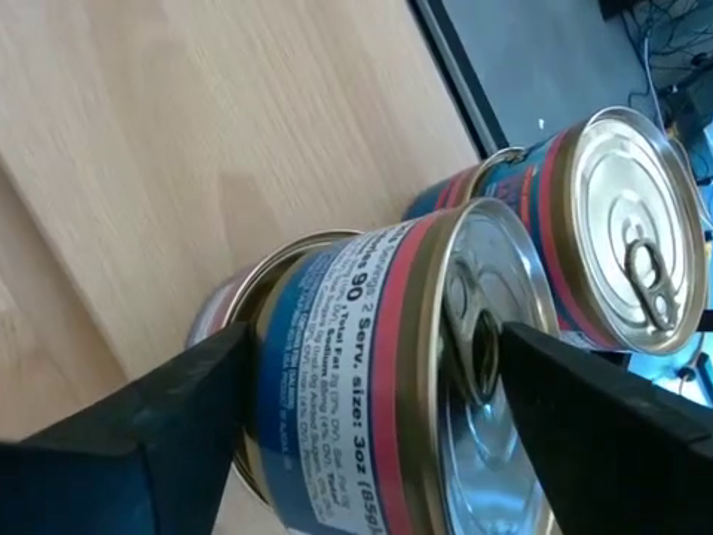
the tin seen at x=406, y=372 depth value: 0.08 meters
